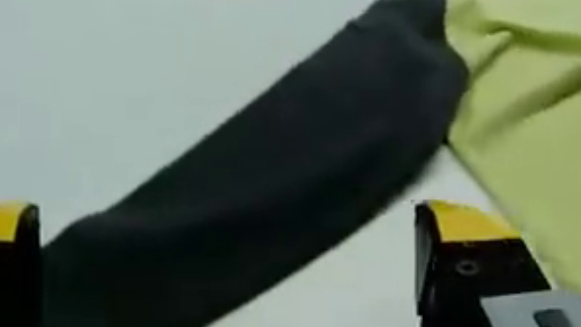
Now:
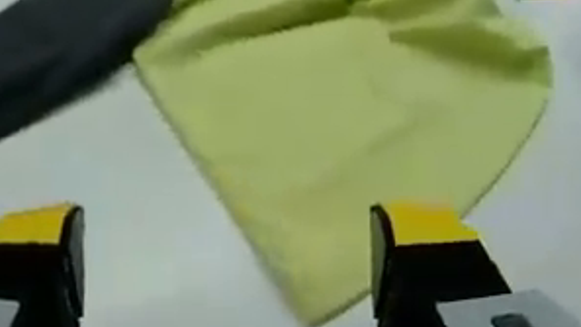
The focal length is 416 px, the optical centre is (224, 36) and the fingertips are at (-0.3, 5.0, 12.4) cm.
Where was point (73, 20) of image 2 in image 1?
[374, 98]
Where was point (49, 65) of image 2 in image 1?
[376, 150]
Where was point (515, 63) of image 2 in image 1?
out of view
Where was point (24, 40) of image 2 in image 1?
[328, 122]
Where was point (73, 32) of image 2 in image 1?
[381, 113]
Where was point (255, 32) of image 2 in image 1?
[538, 106]
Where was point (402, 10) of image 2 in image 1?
out of view
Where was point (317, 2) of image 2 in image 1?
[579, 72]
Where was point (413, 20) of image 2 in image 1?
out of view
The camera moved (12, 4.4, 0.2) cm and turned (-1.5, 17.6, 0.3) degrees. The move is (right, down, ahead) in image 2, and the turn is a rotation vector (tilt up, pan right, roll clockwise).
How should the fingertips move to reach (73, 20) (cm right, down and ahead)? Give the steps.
In image 1: (374, 98)
Lens distortion: too large to triangulate
Depth ≈ 27.5 cm
Right of the camera ≈ -10.5 cm
Down from the camera ≈ -1.1 cm
From the fingertips = (right, down, depth) − fingertips = (-10.5, -1.1, 27.5) − (-0.3, 5.0, 12.4) = (-10.2, -6.1, 15.1) cm
Would closing now pinch that exact spot? no
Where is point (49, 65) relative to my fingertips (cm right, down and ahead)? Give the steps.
In image 1: (376, 150)
Lens distortion: too large to triangulate
Depth ≈ 23.7 cm
Right of the camera ≈ -10.7 cm
Down from the camera ≈ 1.8 cm
From the fingertips = (right, down, depth) − fingertips = (-10.7, 1.8, 23.7) − (-0.3, 5.0, 12.4) = (-10.4, -3.2, 11.3) cm
Would closing now pinch that exact spot? no
